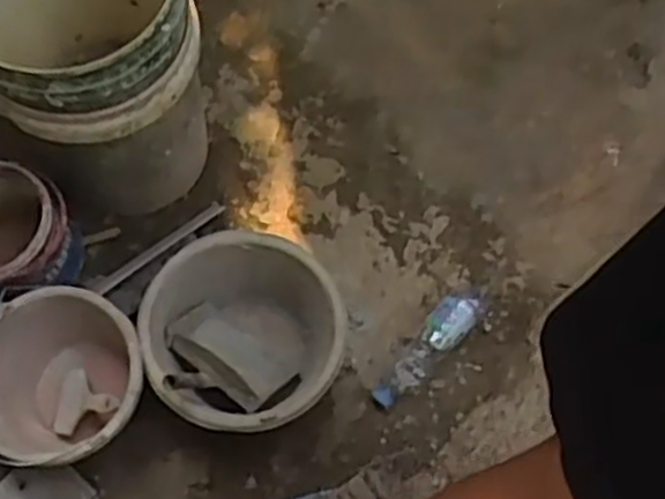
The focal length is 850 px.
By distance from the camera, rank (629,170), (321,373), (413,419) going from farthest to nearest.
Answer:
(629,170), (413,419), (321,373)

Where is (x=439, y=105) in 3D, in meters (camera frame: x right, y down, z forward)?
(0.213, -0.287, 1.704)

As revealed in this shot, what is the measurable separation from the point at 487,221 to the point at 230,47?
60.3 cm

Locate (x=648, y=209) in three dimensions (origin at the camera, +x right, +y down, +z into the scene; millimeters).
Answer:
(607, -77, 1635)

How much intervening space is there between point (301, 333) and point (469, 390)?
0.994 ft

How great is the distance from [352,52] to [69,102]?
75.7 centimetres

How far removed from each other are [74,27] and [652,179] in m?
1.09

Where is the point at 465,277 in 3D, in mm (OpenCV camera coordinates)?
(241, 51, 1543)

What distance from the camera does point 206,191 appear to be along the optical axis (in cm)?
160.0

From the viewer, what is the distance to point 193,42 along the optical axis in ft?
4.17

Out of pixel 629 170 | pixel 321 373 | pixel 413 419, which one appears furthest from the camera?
pixel 629 170

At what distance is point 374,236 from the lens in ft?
5.13

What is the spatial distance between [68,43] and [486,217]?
2.652 feet

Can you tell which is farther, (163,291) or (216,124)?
(216,124)

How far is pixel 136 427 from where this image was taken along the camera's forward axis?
1374mm

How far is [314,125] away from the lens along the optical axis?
1.66 meters

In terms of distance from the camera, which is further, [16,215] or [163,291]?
[16,215]

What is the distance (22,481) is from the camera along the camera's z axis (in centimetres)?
134.5

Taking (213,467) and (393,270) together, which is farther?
(393,270)

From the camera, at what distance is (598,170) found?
1.62m

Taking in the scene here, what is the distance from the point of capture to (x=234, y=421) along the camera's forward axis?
1216 millimetres

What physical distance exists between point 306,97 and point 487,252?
0.48 meters

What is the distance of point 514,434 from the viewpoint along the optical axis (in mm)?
1423
